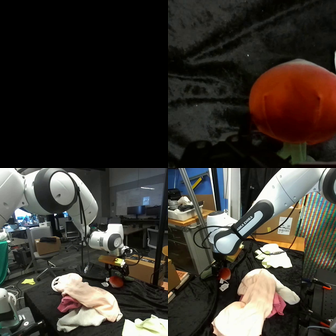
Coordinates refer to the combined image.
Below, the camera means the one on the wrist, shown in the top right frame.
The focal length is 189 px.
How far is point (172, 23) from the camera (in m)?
0.179
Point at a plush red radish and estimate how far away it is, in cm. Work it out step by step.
Pixel: (301, 103)
Edge pixels: (267, 135), (331, 72)
Size in pixels = sqrt((331 - 267)**2 + (135 - 72)**2) = 90 px
True size ~ 6.8 cm
Depth = focal length * true size / size in pixels = 189 * 6.8 / 90 = 14.3 cm
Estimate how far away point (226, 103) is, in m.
0.210
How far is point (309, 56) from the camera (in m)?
0.189
